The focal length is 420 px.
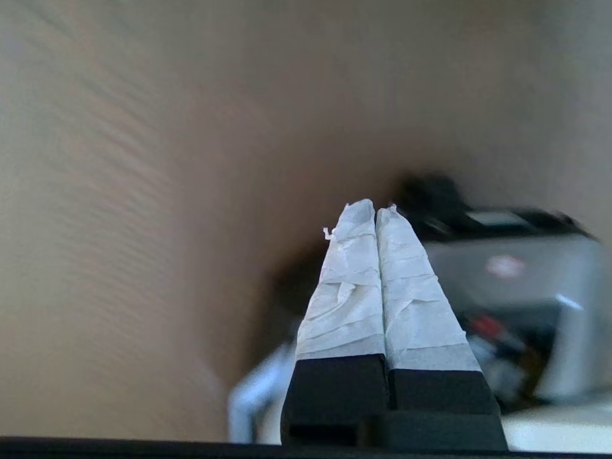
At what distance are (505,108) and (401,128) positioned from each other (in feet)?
0.645

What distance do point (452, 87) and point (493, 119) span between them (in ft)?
0.352

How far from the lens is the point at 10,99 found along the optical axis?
0.491m

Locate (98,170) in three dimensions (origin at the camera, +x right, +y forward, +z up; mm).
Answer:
(-265, 549, 76)

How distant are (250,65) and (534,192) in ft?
1.937

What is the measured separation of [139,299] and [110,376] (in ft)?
0.507

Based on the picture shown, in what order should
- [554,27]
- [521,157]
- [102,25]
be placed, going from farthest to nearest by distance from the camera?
1. [521,157]
2. [554,27]
3. [102,25]

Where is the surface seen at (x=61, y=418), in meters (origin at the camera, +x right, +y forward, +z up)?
(-0.398, 0.697, -0.310)

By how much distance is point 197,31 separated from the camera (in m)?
0.512

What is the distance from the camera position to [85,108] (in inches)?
20.27

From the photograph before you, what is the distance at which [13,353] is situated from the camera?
0.625 meters

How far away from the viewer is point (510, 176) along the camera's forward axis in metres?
0.749

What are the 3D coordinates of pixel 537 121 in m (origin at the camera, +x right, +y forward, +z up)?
(0.412, 0.712, 0.193)

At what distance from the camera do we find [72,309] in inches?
24.49

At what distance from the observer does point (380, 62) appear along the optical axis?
23.21 inches

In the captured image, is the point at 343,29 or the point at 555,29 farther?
the point at 555,29

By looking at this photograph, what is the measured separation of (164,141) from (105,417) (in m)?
0.491

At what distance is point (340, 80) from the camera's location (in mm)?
585

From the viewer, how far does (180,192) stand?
592 millimetres

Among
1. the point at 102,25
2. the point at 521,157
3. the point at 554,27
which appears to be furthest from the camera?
the point at 521,157

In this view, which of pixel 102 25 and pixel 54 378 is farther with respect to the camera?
pixel 54 378

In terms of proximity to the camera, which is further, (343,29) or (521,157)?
(521,157)

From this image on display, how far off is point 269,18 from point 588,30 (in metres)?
0.538
